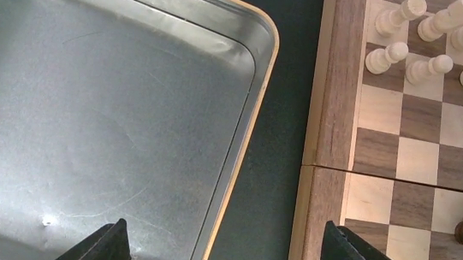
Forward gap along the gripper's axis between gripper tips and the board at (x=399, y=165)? 0.116 meters.
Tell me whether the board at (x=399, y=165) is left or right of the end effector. Right.
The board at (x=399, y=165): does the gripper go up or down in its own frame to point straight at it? Down.
